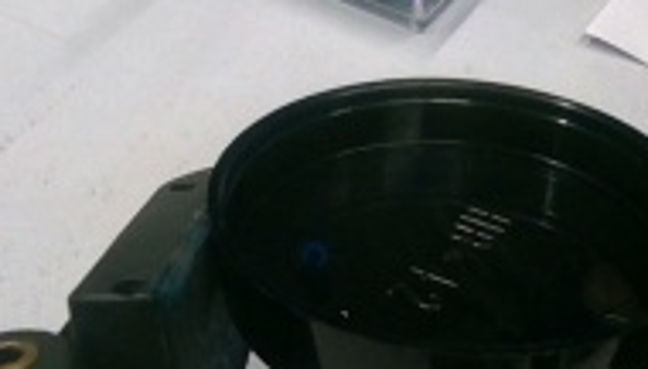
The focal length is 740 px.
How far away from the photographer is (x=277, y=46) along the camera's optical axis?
21.2 cm

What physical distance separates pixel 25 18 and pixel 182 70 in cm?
5.8

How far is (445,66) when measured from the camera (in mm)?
198

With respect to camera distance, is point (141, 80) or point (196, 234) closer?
point (196, 234)

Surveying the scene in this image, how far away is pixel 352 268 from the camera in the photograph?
0.103m

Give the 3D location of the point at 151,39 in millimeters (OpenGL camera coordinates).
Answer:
(-48, 40, -222)

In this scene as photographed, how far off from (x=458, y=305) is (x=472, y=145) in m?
0.028

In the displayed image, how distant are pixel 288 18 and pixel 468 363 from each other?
0.163 meters

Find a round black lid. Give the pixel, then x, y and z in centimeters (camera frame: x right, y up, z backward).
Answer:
(458, 261), at (1.9, -1.1, -10.3)

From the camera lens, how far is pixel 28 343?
3.04 inches

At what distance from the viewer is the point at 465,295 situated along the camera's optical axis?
0.098m

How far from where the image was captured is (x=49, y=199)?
191mm

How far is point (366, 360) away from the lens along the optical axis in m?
0.074

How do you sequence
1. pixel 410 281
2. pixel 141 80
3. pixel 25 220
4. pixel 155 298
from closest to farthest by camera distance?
pixel 155 298, pixel 410 281, pixel 25 220, pixel 141 80

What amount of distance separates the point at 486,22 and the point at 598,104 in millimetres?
42

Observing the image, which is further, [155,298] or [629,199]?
[629,199]

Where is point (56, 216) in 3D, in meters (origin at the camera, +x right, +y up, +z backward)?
(-0.064, -0.008, -0.187)

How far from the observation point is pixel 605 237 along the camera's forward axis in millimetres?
103
